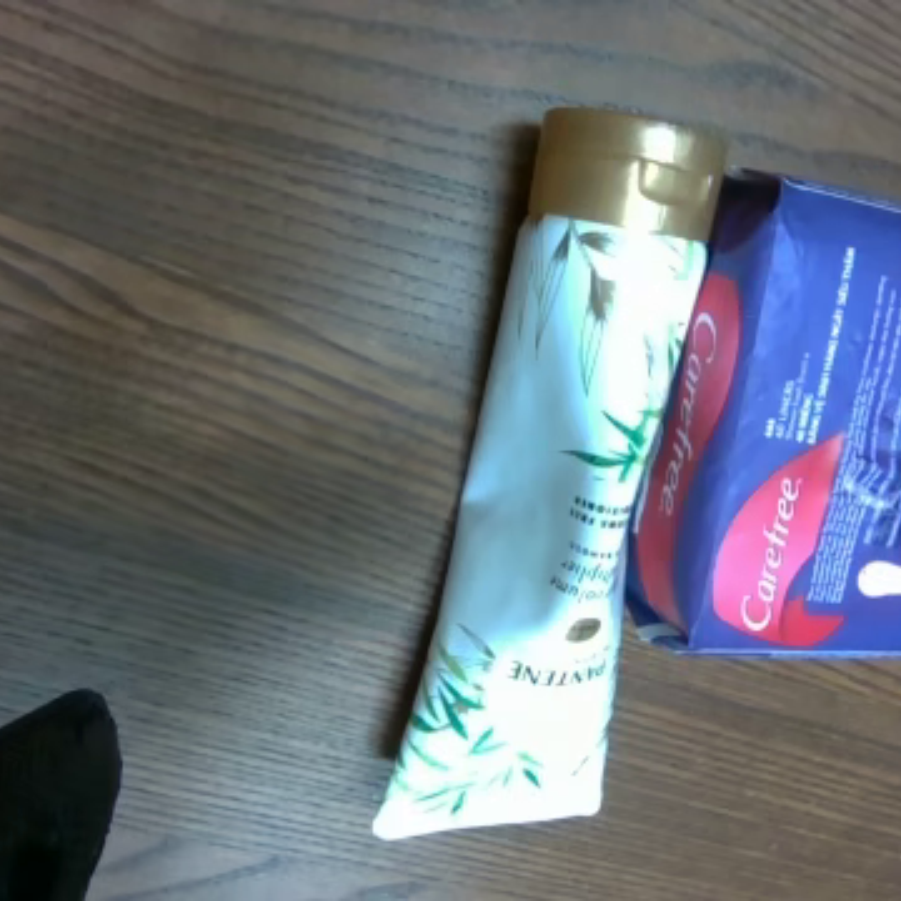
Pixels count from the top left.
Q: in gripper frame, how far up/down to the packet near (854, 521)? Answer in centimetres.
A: 3.6 centimeters down
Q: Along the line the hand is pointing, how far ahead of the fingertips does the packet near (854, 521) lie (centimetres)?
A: About 11.0 centimeters
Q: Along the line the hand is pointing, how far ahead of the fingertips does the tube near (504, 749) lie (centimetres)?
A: About 9.9 centimeters
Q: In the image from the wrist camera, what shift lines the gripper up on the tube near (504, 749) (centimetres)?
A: 0.7 centimeters to the left and 10.5 centimeters down
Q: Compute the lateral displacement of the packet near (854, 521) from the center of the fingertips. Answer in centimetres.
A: 8.4 centimeters to the right
